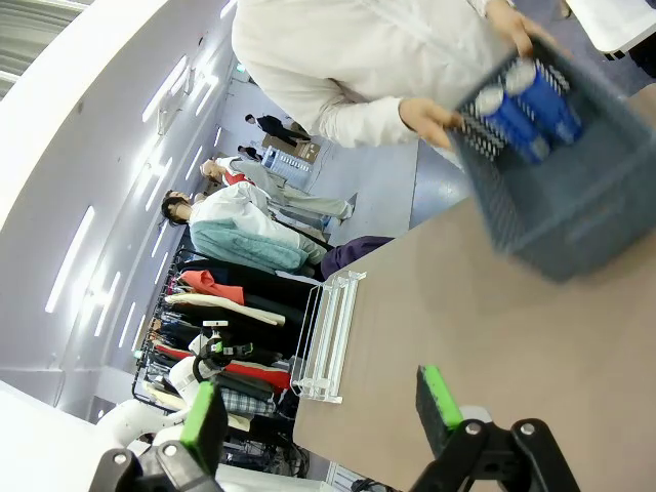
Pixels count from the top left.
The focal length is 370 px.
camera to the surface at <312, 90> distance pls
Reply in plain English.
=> Around 71.5 centimeters.
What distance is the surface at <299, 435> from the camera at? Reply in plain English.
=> Approximately 105.5 centimeters.
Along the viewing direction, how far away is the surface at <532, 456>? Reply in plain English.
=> Its depth is about 7.7 centimeters.
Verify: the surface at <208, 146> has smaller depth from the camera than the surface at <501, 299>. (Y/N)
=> N.
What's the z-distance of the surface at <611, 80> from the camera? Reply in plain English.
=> Depth: 114.3 centimeters.
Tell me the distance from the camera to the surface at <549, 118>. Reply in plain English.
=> I'd estimate 47.2 centimeters.
